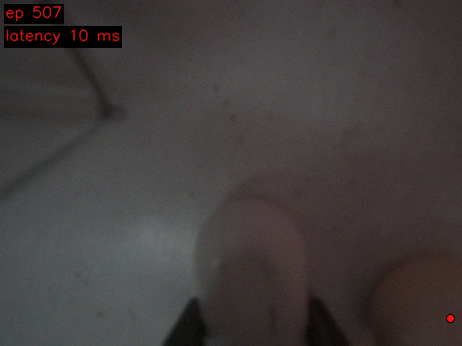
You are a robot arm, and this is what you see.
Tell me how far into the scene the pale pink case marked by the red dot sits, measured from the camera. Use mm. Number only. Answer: 75
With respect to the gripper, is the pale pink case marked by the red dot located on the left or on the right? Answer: right
